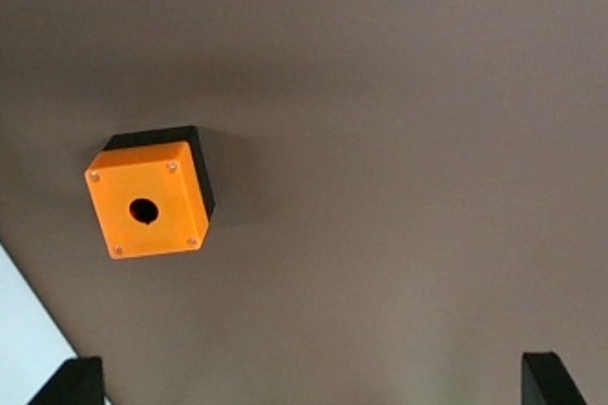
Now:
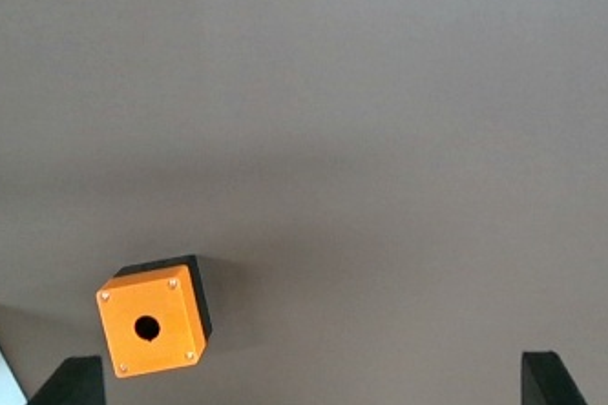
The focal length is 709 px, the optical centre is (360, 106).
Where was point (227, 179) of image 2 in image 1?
[233, 44]
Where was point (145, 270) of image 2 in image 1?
[140, 145]
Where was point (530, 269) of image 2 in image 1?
[570, 161]
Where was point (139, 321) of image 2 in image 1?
[135, 204]
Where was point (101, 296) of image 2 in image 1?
[91, 175]
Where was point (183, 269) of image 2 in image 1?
[183, 146]
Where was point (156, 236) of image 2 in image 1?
[150, 103]
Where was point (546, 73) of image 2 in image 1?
out of view
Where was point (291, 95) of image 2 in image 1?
out of view
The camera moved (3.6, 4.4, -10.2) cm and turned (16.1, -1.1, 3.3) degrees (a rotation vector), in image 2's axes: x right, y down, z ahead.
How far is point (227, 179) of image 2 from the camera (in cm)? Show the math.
Match in image 1: (233, 44)
Lens distortion: small
With the camera's turn undone = (233, 44) rotated by (-16.1, 1.1, -3.3) degrees = (248, 252)
Parallax in y = 252 − 179 = 73 px
Pixels from centre = 252 − 106 = 146 px
Depth = (focal length × move down − pixels from centre × move ahead) / parallax = (709 × 4.4 − 146 × (-10.2)) / 73 = (3119.6 − (-1489.2)) / 73 = 4608.8 / 73 = 63.1 cm
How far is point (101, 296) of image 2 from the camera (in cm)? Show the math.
Match in image 1: (91, 175)
Lens distortion: small
With the camera's turn undone = (91, 175) rotated by (-16.1, 1.1, -3.3) degrees = (98, 403)
Parallax in y = 403 − 296 = 107 px
Pixels from centre = 403 − 106 = 297 px
Depth = (focal length × move down − pixels from centre × move ahead) / parallax = (709 × 4.4 − 297 × (-10.2)) / 107 = (3119.6 − (-3029.4)) / 107 = 6149 / 107 = 57.5 cm
